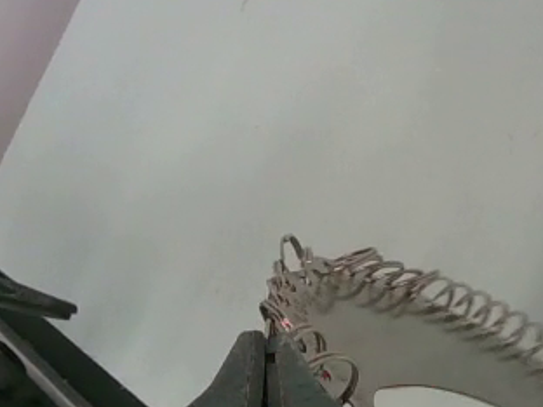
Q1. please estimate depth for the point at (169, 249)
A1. 51.5 centimetres

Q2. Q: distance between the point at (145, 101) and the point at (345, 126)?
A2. 21.2 centimetres

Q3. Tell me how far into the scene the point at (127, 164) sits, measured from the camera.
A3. 57.9 centimetres

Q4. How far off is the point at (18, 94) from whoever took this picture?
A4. 74.7 centimetres

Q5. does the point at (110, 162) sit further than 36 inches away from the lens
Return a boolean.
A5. False

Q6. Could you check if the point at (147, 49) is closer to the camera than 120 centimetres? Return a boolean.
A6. True

